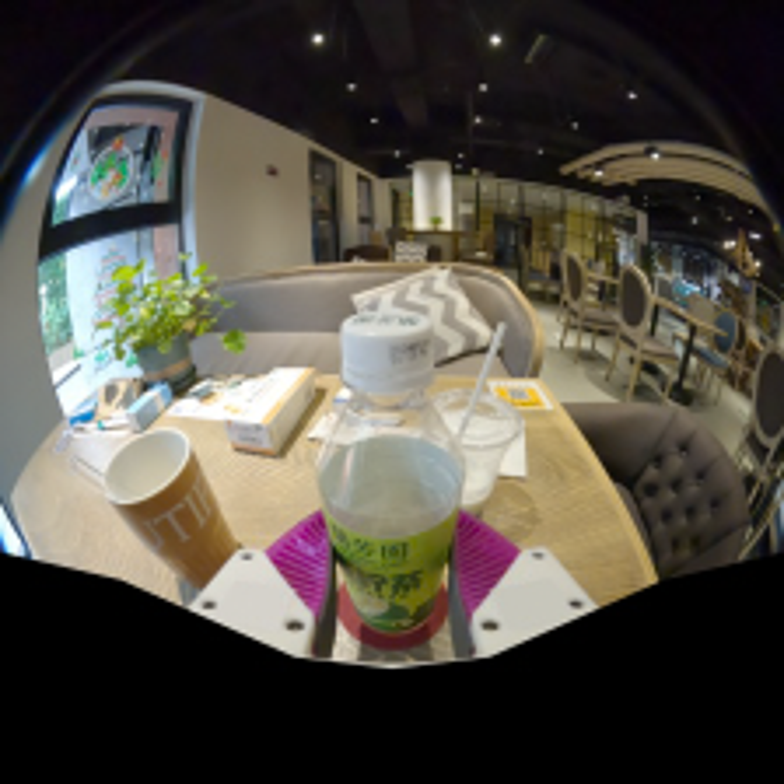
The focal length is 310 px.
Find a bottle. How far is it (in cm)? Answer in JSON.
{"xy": [390, 470], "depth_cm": 8.8}
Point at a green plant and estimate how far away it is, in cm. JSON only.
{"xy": [155, 313], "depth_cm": 42.7}
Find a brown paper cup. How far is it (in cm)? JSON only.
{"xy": [152, 477], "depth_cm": 19.3}
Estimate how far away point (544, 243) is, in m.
5.102
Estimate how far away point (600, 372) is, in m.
2.207
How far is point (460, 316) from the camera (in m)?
1.140
